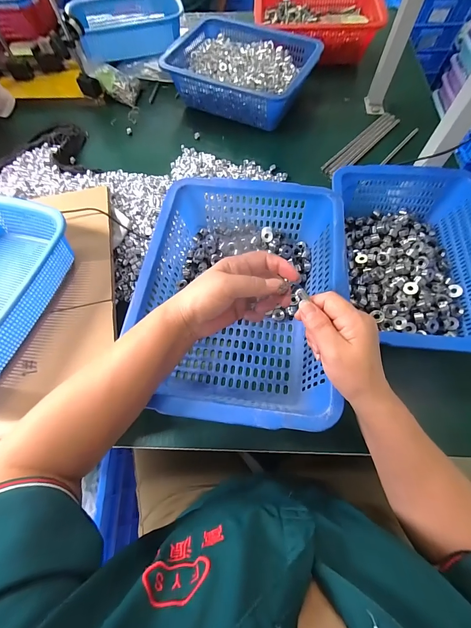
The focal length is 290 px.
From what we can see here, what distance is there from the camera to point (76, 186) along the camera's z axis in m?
0.586

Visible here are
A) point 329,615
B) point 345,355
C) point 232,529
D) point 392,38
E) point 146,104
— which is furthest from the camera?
point 146,104

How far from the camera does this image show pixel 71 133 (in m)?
0.682

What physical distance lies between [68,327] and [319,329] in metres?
0.350

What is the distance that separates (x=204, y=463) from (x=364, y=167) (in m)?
0.642

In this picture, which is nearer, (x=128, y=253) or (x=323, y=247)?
(x=323, y=247)

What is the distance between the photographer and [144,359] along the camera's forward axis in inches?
11.47

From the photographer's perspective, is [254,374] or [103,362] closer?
[103,362]

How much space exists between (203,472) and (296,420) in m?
0.384

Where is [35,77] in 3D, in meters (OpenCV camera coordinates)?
(-0.512, -0.605, 0.737)

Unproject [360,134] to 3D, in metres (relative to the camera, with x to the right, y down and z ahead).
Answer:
(0.281, -0.401, 0.644)

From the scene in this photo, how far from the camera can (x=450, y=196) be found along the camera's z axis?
50.0cm

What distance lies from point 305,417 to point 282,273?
15.8 centimetres

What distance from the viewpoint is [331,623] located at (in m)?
0.176

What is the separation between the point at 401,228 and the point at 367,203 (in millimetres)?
97

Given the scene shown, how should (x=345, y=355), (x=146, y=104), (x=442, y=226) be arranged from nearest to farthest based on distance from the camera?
(x=345, y=355) → (x=442, y=226) → (x=146, y=104)

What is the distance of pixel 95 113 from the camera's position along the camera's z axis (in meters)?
0.738

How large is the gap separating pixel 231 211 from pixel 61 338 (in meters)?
0.330

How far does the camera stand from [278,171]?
0.613 m

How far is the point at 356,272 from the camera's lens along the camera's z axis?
0.461 metres

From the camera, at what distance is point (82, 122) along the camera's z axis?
2.534 ft

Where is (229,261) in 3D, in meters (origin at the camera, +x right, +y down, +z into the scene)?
(-0.006, -0.057, 0.312)

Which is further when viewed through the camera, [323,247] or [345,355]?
[323,247]
